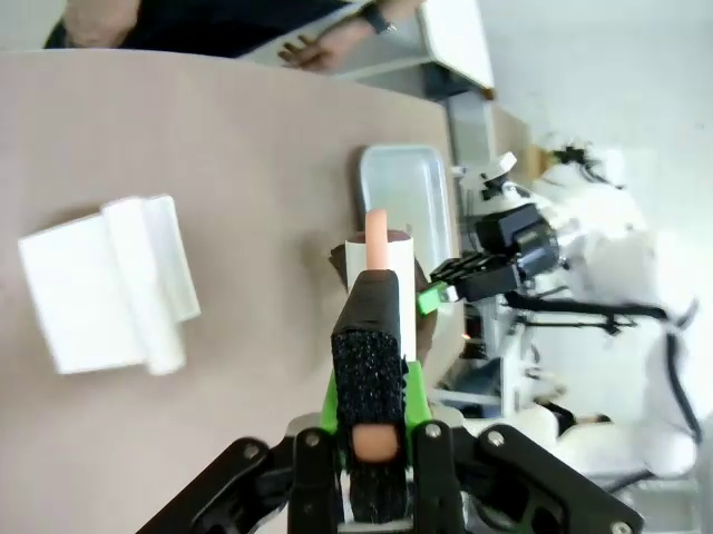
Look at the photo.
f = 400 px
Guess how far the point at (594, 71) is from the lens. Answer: 278 centimetres
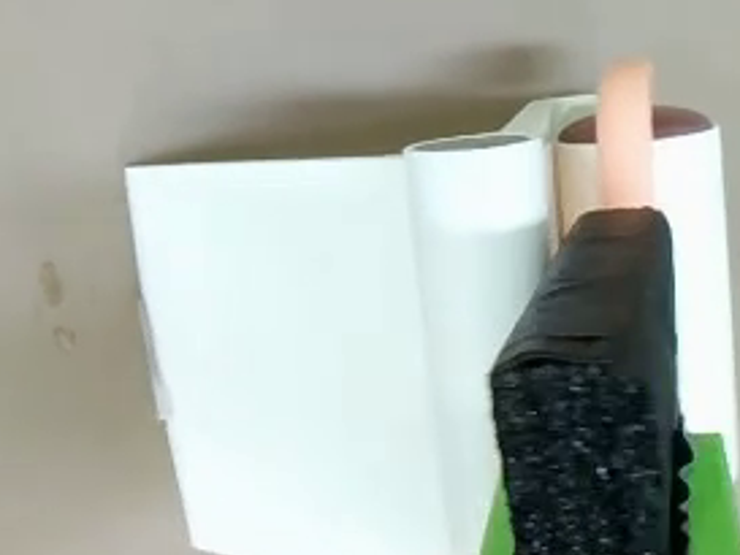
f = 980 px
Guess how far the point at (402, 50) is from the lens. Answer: 26 centimetres
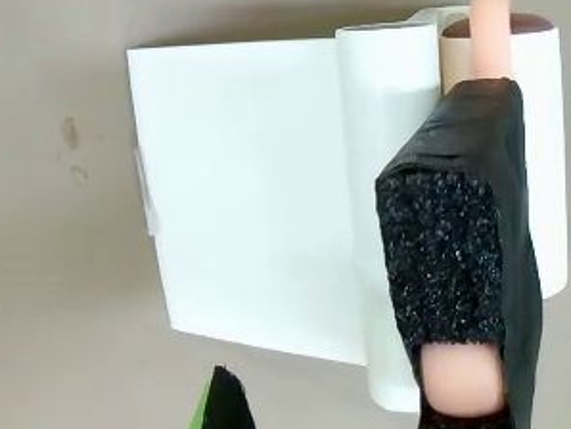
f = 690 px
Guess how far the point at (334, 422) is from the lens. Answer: 30 centimetres
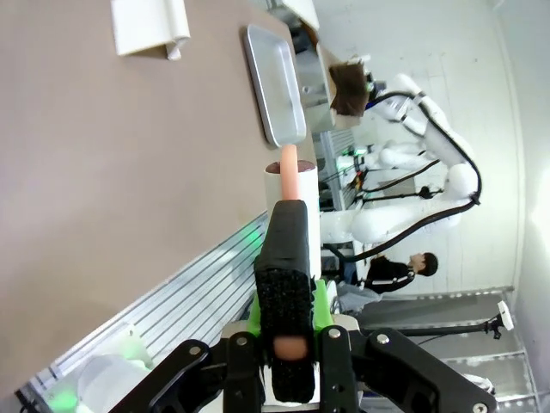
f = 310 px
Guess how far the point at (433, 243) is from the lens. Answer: 388 centimetres
